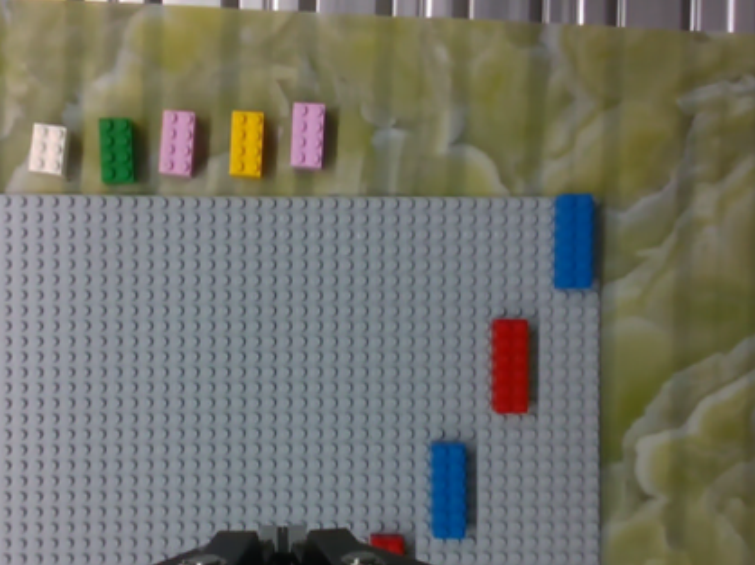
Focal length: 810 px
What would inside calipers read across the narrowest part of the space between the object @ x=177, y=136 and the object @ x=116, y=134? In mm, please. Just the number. 13
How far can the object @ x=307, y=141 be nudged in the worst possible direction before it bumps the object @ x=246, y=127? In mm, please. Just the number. 15
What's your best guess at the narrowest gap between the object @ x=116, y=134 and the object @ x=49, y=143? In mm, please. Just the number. 17
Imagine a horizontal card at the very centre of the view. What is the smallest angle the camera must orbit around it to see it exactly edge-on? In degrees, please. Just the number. 83
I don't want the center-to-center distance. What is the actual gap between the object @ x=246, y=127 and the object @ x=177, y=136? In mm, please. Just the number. 18
